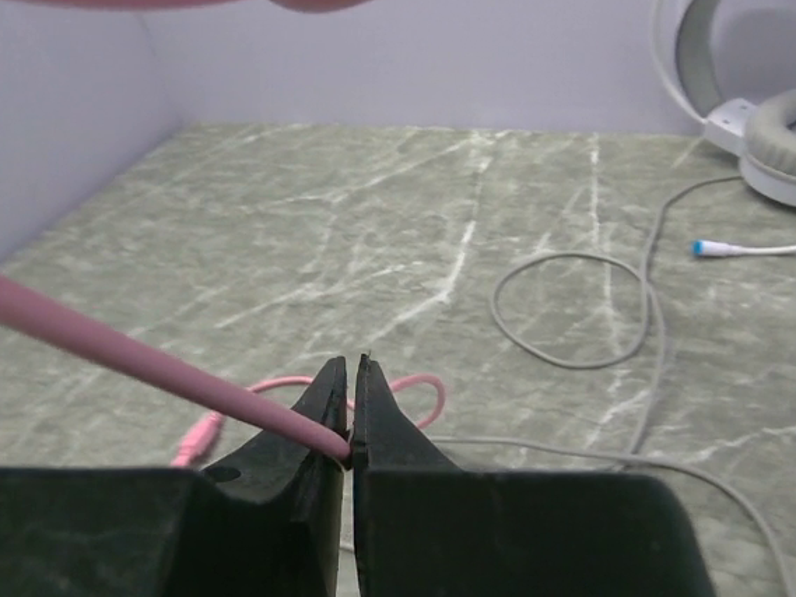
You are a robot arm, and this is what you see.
The white headset located at (754, 133) is located 40.7cm from the end effector's fingertips.
